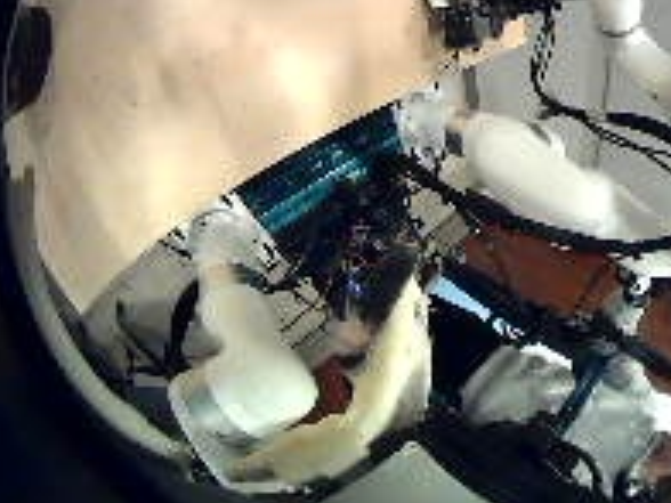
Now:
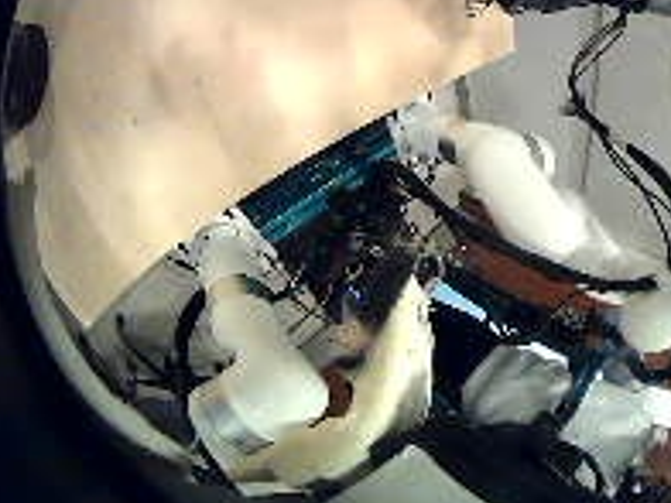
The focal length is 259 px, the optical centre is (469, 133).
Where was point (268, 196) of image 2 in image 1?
[268, 185]
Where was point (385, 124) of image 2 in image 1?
[389, 114]
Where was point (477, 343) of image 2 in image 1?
[480, 344]
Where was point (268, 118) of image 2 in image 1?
[268, 103]
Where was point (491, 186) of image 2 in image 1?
[497, 178]
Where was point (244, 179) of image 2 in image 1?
[242, 166]
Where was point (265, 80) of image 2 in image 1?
[265, 64]
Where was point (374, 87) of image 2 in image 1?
[379, 74]
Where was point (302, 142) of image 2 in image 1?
[303, 129]
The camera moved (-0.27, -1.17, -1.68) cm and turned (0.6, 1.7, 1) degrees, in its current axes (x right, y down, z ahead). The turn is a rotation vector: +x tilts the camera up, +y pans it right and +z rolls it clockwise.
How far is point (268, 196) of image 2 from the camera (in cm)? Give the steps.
Same point in image 1: (268, 185)
Lens distortion: too large to triangulate
Estimated depth ≈ 36.8 cm
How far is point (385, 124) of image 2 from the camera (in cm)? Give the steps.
Same point in image 1: (389, 114)
Lens distortion: small
With the camera's turn undone = (389, 114) rotated by (-0.6, -1.7, -1) degrees = (380, 118)
Shift in y = 118 - 124 = -6 px, too small to triangulate
Estimated depth ≈ 51.7 cm
